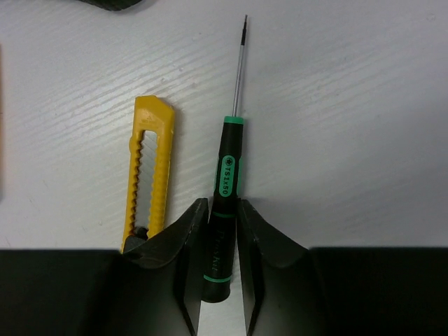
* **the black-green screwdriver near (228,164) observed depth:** 136 millimetres
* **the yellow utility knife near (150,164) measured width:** 22 millimetres
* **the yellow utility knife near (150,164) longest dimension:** 78 millimetres
